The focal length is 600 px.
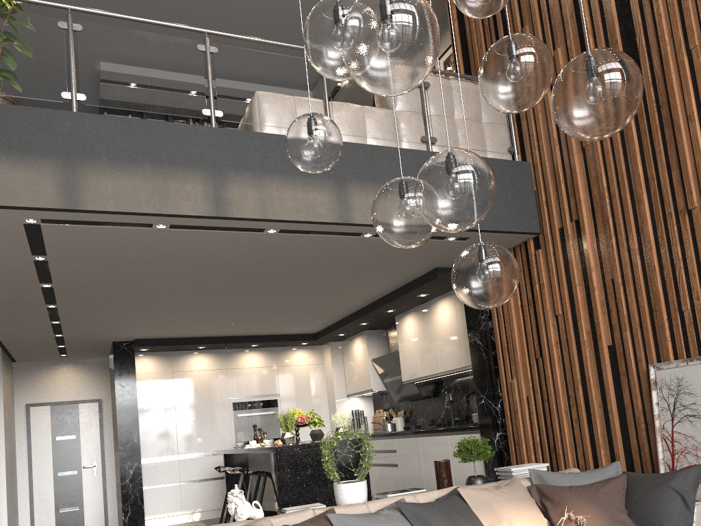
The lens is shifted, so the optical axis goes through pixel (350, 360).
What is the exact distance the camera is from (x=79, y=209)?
11.3 ft

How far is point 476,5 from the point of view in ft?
5.10

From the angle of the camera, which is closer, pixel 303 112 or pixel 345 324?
pixel 303 112

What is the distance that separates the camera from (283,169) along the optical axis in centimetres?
400

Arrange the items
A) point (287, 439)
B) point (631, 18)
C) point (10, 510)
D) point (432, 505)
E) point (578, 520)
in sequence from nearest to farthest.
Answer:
point (578, 520) → point (432, 505) → point (631, 18) → point (287, 439) → point (10, 510)

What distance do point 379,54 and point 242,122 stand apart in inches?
116

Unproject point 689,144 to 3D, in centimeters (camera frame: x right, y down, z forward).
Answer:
(206, -131, 364)

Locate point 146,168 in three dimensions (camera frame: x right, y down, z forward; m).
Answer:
(-1.24, -1.17, 3.64)

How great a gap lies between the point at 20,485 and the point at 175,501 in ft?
7.25

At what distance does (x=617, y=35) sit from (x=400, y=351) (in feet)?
13.1

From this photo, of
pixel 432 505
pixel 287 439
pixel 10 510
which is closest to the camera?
pixel 432 505

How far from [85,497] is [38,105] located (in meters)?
5.38

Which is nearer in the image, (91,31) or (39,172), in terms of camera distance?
(39,172)

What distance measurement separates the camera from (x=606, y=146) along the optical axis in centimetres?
419

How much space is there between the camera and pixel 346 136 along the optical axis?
4.36 metres

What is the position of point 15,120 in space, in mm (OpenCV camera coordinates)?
(-1894, -1354, 3386)

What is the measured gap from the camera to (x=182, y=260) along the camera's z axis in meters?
4.59

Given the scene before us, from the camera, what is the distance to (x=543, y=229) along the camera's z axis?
4835mm

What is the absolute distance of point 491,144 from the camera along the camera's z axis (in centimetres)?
487

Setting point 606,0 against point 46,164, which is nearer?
point 46,164

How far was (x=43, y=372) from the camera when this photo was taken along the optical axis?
8481 mm

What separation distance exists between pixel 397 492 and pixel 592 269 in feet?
7.05

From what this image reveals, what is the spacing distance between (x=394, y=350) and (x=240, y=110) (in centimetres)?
423
